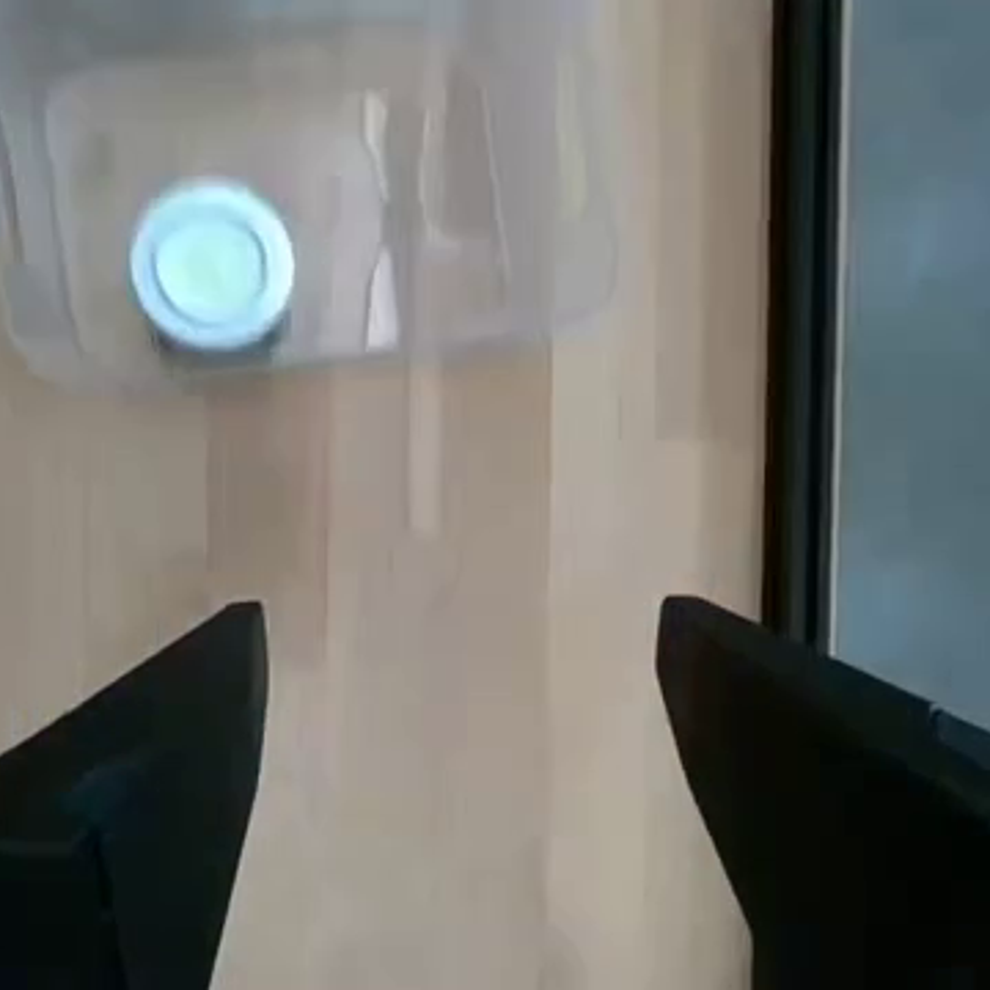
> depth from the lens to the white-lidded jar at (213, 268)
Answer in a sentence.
The z-distance from the camera to the white-lidded jar at (213, 268) is 24.8 centimetres.
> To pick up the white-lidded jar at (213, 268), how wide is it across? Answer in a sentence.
A gripper closing on the white-lidded jar at (213, 268) needs an opening of about 4.6 centimetres.
